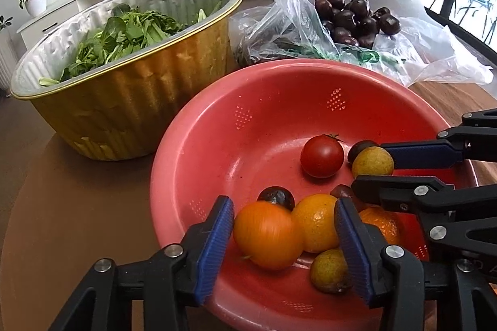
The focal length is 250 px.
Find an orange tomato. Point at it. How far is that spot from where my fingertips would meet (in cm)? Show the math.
Where the fingertips would meet: pixel (282, 206), depth ≈ 13.1 cm
Orange tomato: pixel (267, 235), depth ≈ 12.1 cm
Ahead = object depth - fingertip depth = 12.1 - 13.1 = -1.0 cm
Right of the fingertips ≈ -0.8 cm
Down from the fingertips ≈ 1.3 cm
Distance = √(ahead² + right² + down²) = √((-1.0)² + (-0.8)² + 1.3²) = 1.8 cm
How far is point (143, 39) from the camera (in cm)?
20.8
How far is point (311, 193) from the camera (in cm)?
17.9
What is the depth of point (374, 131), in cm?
19.8
